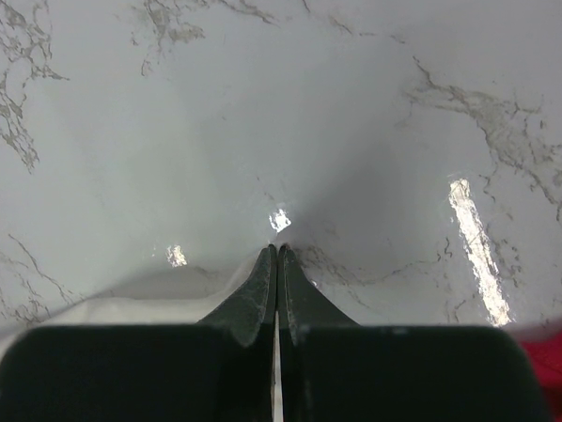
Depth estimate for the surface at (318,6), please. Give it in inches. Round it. roughly 5 in
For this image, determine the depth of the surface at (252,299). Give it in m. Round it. roughly 0.09 m
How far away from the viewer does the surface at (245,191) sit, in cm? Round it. roughly 15 cm
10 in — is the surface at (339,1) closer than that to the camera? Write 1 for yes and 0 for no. 1
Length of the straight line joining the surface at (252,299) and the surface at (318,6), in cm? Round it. roughly 10 cm
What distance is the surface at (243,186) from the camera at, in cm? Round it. roughly 15 cm
